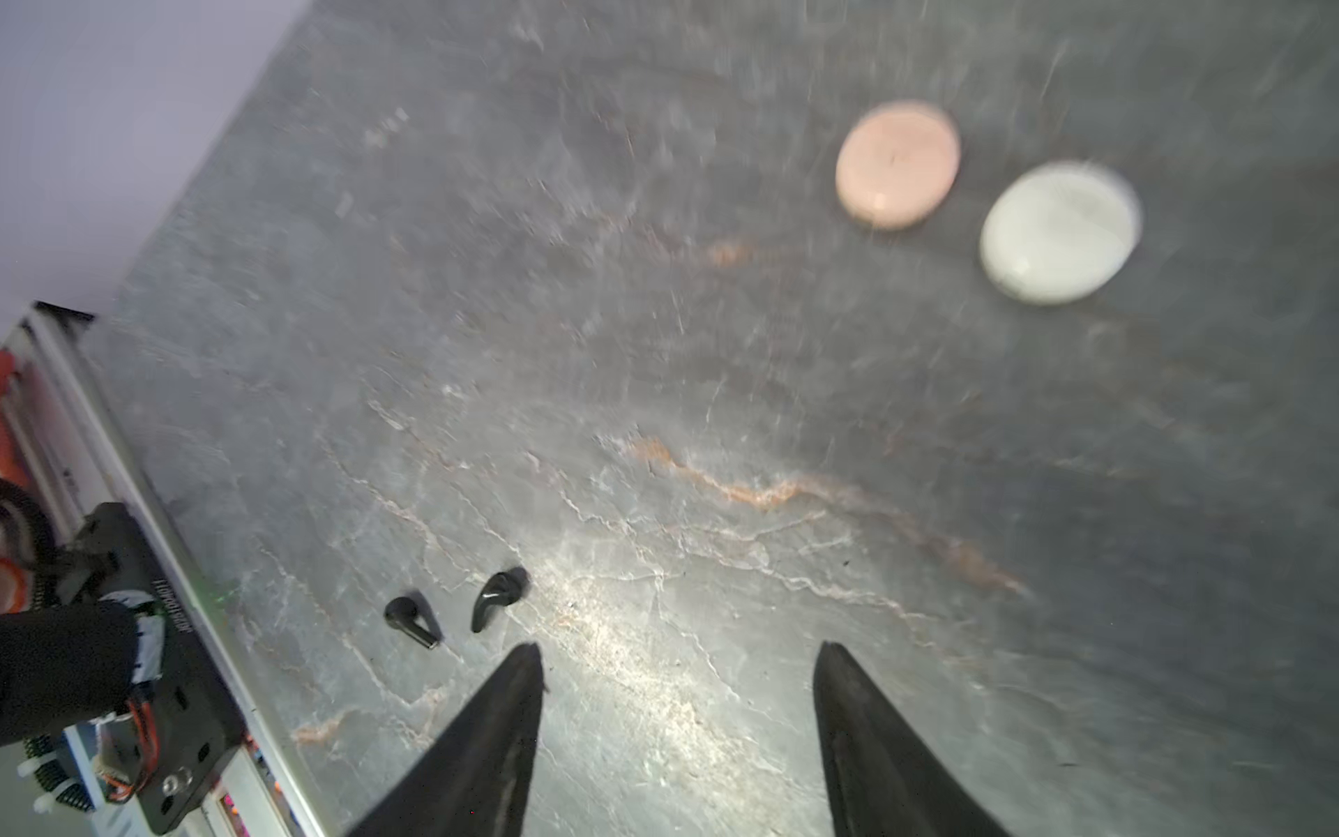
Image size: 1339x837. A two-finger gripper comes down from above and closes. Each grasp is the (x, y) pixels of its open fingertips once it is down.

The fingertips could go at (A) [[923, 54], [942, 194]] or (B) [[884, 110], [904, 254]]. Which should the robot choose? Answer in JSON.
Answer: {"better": "B", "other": "finger_hits_object"}

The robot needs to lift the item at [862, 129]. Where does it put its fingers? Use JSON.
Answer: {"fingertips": [[813, 172], [977, 189]]}

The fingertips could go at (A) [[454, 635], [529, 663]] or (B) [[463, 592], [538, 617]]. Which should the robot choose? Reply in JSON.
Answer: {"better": "B", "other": "slips"}

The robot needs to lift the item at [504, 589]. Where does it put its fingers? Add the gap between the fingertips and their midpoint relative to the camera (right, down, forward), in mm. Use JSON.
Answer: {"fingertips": [[474, 584], [529, 627]], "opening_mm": 38, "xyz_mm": [-88, 95, 234]}

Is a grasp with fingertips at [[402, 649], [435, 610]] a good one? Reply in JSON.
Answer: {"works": true}

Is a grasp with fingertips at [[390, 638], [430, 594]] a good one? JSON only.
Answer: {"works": true}

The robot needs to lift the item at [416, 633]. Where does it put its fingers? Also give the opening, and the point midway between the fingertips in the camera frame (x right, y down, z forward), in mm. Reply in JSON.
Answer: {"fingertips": [[386, 665], [447, 580]], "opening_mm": 54, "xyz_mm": [-136, 108, 245]}

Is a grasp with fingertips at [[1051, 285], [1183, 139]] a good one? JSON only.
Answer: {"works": false, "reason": "finger_hits_object"}

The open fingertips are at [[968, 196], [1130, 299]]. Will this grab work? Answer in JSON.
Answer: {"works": true}

